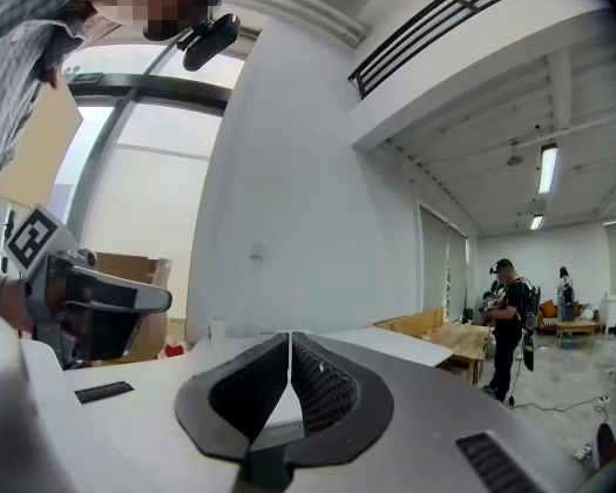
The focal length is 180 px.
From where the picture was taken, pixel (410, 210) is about 209.2 cm away.
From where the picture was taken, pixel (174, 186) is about 106.2 cm away.
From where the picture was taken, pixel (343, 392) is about 6.5 cm away.
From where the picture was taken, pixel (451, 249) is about 347.2 cm away.
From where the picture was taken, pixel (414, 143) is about 180.6 cm away.
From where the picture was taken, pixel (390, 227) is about 178.9 cm away.
